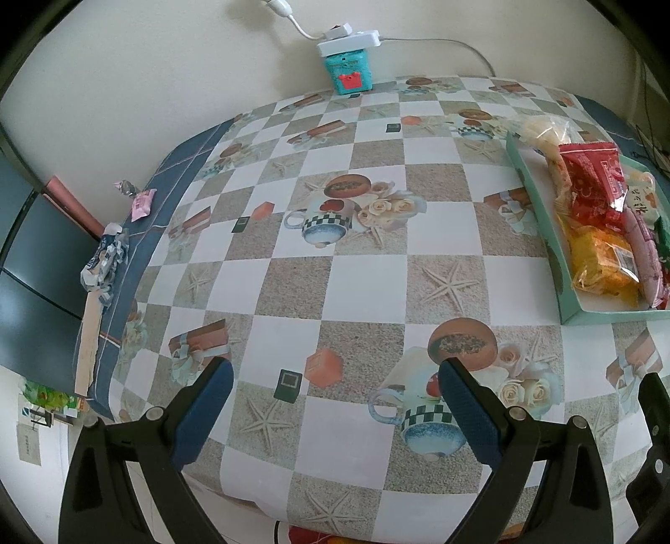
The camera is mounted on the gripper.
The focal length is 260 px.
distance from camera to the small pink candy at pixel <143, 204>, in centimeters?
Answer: It's roughly 41.1 cm from the lens.
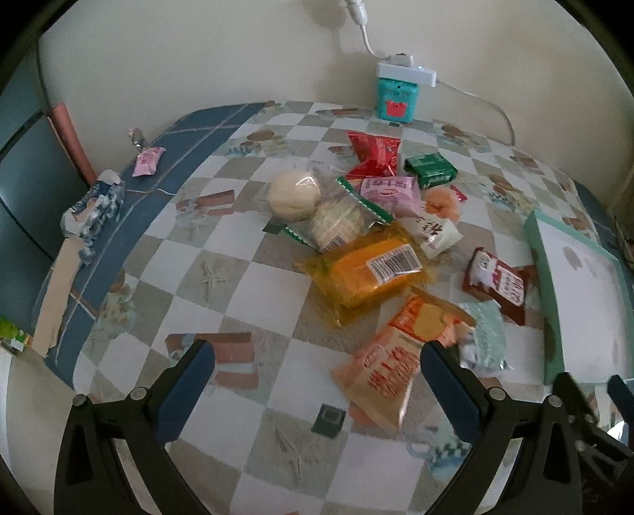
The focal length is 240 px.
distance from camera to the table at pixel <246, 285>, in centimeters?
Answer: It's roughly 22.7 cm from the lens.
